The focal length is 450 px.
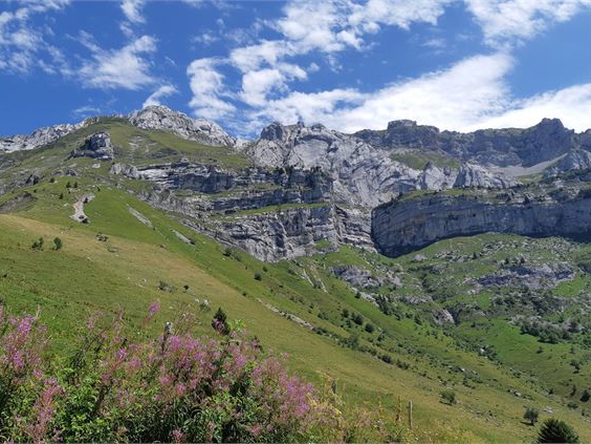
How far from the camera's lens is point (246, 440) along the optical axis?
882 cm

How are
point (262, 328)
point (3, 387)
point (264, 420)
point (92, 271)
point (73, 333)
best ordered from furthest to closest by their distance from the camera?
point (262, 328) → point (92, 271) → point (73, 333) → point (264, 420) → point (3, 387)

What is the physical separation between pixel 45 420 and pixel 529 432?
2457 inches

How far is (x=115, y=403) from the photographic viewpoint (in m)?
7.91

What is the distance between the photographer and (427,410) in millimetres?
45166

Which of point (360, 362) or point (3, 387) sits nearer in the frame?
point (3, 387)

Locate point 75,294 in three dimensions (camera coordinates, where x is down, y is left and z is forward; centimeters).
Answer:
(634, 1922, 3954)

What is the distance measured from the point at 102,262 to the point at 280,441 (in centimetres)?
5730

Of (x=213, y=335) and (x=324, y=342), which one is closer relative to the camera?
(x=213, y=335)

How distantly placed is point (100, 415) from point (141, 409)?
2.49 ft

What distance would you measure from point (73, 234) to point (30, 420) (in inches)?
3163

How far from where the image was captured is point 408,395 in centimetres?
5432

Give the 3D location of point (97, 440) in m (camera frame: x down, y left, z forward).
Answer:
(3.61, 3.27, 7.48)

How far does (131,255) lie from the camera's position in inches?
2954

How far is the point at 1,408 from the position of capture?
282 inches

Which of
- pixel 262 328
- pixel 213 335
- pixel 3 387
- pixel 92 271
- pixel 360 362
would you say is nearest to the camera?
pixel 3 387

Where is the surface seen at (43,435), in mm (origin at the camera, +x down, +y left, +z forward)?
(3157, 3738, 6695)

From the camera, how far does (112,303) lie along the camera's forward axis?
40.6m

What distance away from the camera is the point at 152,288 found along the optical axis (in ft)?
187

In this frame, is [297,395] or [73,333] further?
[73,333]

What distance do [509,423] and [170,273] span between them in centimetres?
5299

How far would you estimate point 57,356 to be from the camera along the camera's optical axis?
8838 millimetres

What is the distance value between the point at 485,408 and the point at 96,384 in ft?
244
